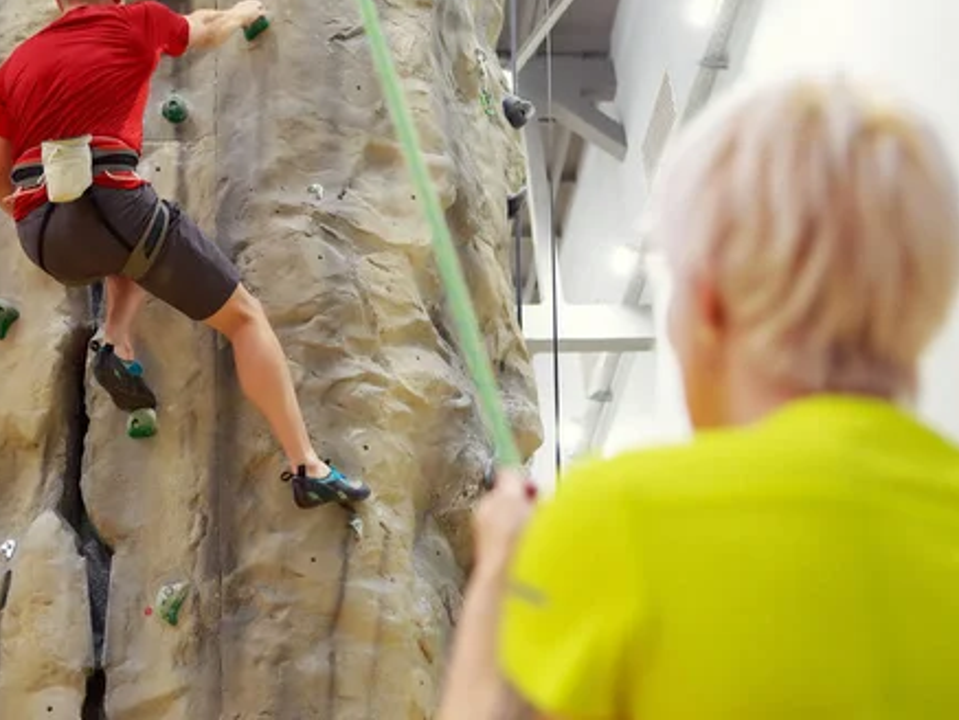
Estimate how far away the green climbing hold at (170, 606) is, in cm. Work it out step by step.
Endpoints: (183, 582), (168, 625)
Real size ≈ 8.6 cm
Size in pixels = sqrt((183 - 168)^2 + (625 - 582)^2) = 46 px
Focal length ≈ 1380 px
Distance = focal length * real size / size in pixels = 1380 * 8.6 / 46 = 258.0 cm
